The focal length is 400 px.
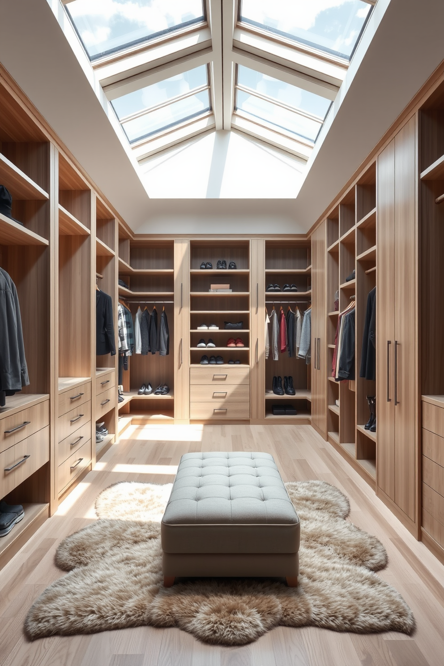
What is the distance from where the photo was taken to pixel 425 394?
2.28 metres

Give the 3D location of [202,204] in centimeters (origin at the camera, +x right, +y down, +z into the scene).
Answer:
(-25, -159, 496)

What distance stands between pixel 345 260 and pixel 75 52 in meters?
2.84

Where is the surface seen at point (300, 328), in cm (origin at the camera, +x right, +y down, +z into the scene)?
(106, -6, 540)

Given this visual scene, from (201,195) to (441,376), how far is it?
11.5 ft

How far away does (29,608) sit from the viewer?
169 cm

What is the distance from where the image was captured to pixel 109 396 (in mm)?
4160

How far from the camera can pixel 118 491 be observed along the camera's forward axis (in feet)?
9.46

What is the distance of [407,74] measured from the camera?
86.3 inches

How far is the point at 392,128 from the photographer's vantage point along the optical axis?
8.56 ft

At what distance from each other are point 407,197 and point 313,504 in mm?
2020

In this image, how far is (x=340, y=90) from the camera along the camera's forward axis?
2.84 m

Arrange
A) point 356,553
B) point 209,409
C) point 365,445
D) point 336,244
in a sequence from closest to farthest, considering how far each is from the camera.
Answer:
point 356,553 < point 365,445 < point 336,244 < point 209,409

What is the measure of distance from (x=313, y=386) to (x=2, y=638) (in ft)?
13.2

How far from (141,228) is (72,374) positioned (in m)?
2.47

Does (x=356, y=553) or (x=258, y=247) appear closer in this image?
(x=356, y=553)

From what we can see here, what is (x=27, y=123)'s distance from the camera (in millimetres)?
2387

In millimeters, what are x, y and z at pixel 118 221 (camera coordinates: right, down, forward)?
(-1166, -1257, 4547)

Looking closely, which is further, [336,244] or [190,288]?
[190,288]

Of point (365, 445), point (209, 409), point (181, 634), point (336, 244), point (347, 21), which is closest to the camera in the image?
point (181, 634)

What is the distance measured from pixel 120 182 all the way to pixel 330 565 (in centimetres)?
364

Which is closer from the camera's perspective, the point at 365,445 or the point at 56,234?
the point at 56,234

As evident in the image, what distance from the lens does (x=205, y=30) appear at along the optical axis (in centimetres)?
291
